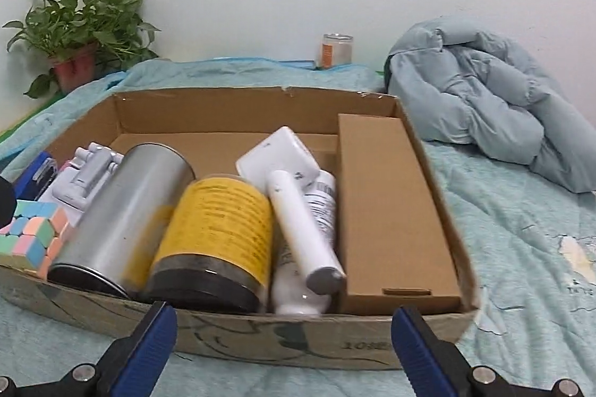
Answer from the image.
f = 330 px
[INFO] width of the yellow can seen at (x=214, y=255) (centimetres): 7.5
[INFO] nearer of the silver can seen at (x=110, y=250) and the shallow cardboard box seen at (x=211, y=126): silver can
